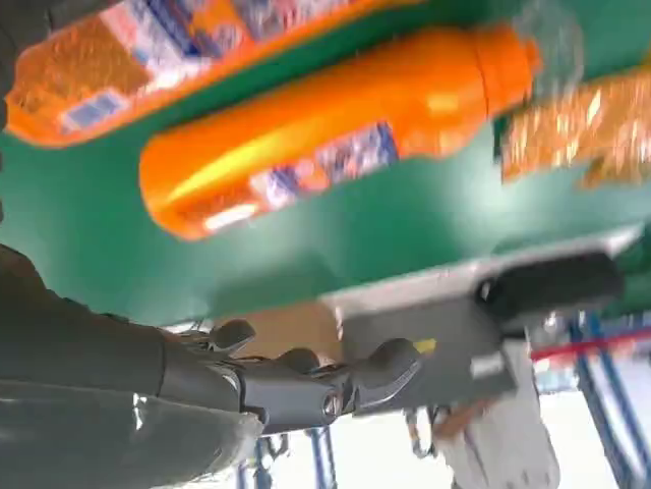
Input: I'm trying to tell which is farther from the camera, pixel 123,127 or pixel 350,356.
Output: pixel 350,356
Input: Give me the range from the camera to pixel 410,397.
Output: 37.2 in
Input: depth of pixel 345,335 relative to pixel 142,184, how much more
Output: 28.8 in
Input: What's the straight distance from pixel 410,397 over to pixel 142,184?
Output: 31.6 in
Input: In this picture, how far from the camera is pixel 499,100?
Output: 11.3 in
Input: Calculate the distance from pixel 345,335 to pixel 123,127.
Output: 31.6 in
